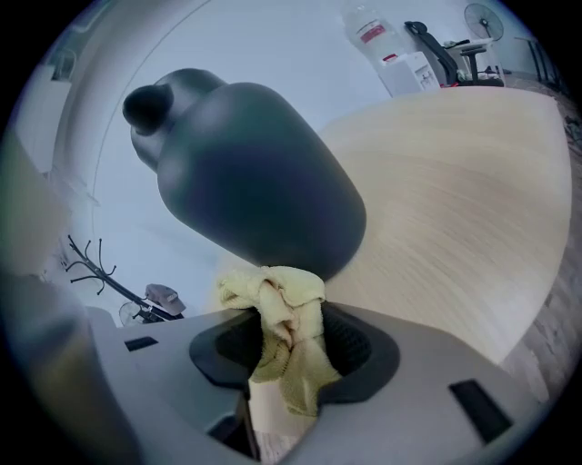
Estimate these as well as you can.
<question>What's the z-distance of the spot at pixel (357, 175) from the camera (inches)? Leave out the unit.</question>
<answer>8.6</answer>
<question>For this image, is the camera closer to the spot at pixel (250, 310) or not, when compared with the spot at pixel (368, 236)?</question>
<answer>yes</answer>
<question>So is the spot at pixel (325, 127) further from the camera than 60 in, would you say?</question>
<answer>no</answer>
<question>how far between the spot at pixel (250, 310) and the spot at pixel (324, 339)
Give it in inches. Leave out the unit.</question>
<answer>2.2</answer>
<question>What's the depth to the spot at pixel (199, 253) (inches)? Leave out the unit.</question>
<answer>44.2</answer>
<question>Calculate the distance from the spot at pixel (357, 175) to the spot at pixel (325, 127). Give it in inches. Leave out the unit.</question>
<answer>29.5</answer>
<question>Depth order question: does the spot at pixel (324, 339) come after the spot at pixel (193, 232) going away from the camera?</question>
<answer>no</answer>
<question>Say how far the spot at pixel (368, 236) is from the spot at pixel (199, 253). Give it in inches. Leave out the unit.</question>
<answer>53.7</answer>
